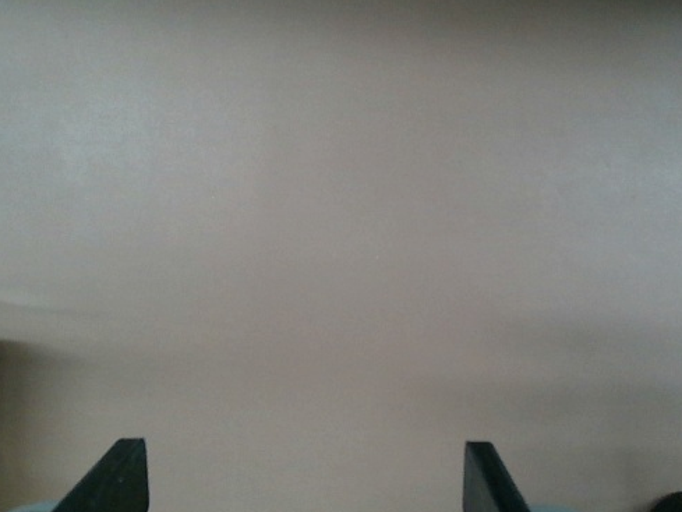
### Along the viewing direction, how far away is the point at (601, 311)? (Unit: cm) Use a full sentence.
In camera coordinates, the point at (601, 311) has a depth of 55.1 cm.

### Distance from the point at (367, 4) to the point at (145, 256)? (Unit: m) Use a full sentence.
The distance of the point at (145, 256) from the point at (367, 4) is about 0.338 m.

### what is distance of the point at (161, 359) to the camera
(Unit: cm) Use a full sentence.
The point at (161, 359) is at a depth of 56.6 cm.

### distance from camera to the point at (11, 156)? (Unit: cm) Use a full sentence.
The depth of the point at (11, 156) is 55.3 cm.

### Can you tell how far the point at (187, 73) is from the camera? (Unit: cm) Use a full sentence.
The camera is separated from the point at (187, 73) by 54.2 cm.

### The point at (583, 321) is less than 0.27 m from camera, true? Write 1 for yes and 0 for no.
0

